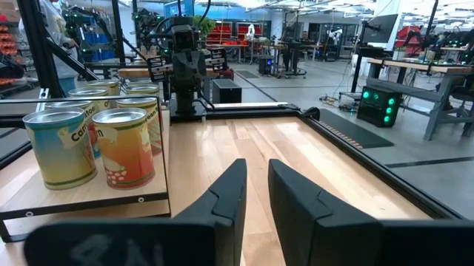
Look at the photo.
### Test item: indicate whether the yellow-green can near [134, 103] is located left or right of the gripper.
Left

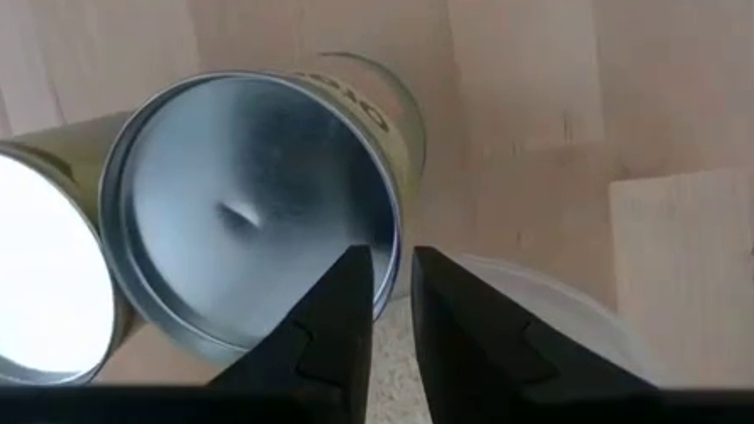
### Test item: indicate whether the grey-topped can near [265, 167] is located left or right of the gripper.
Left

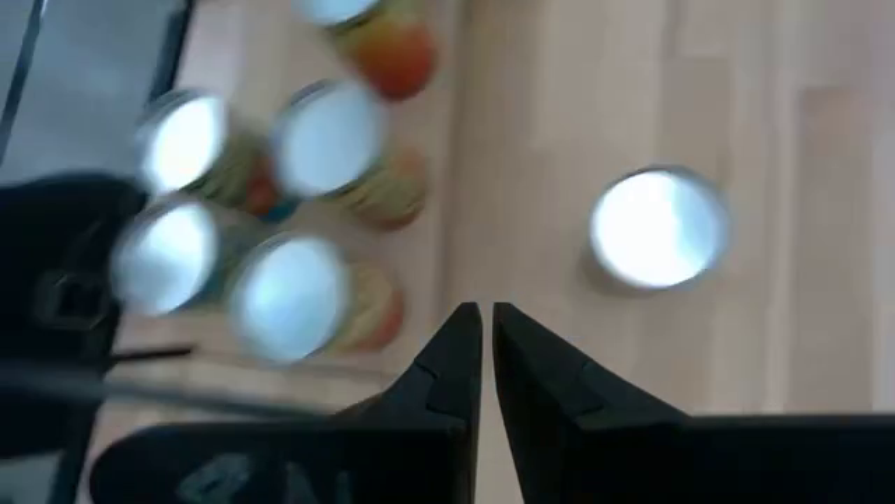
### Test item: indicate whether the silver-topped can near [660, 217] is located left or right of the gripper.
Right

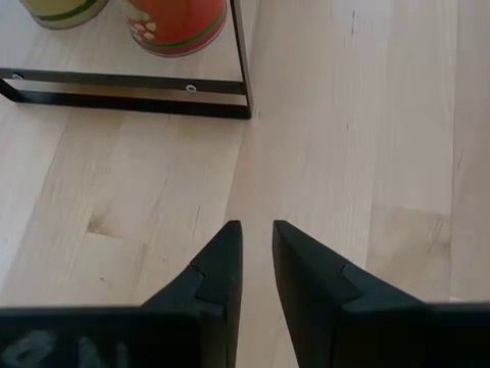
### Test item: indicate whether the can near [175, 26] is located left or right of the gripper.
Left

